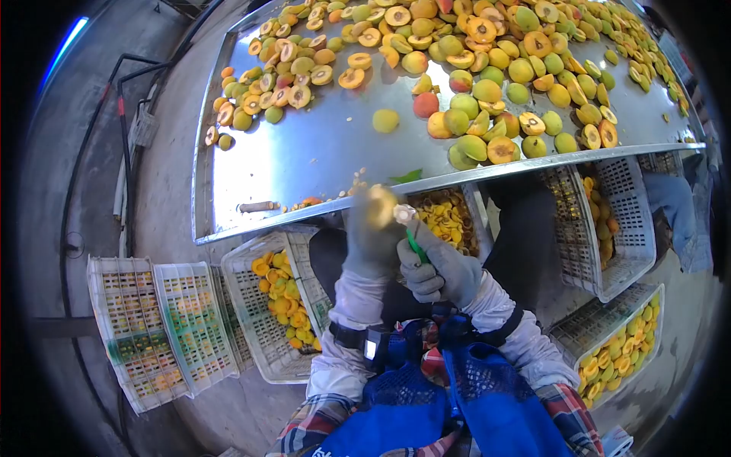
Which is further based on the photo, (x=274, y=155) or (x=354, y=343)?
(x=274, y=155)

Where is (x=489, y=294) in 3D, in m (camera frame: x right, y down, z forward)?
(0.166, 0.100, 0.293)

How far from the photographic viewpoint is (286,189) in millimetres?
542

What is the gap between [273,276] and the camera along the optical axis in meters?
0.838

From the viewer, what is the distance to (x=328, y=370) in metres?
0.295

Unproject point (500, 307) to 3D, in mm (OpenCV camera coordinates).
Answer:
(181, 117, 282)

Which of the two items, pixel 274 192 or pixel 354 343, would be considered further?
pixel 274 192

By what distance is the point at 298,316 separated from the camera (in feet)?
2.893

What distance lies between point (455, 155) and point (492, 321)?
11.86 inches

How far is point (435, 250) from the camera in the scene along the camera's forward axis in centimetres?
29.2

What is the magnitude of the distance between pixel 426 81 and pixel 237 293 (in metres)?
0.906

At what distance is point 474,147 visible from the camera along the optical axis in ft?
1.237

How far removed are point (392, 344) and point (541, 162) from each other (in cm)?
46.3

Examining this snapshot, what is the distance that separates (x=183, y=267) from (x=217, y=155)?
1.426 feet

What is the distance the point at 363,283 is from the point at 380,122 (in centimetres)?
33.3

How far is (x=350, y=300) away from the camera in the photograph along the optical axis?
1.066 ft

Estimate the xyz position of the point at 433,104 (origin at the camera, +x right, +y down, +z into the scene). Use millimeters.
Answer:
(130, -258, 442)

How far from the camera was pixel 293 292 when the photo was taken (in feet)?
2.799

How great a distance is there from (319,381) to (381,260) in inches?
8.14

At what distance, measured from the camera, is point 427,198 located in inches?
26.32
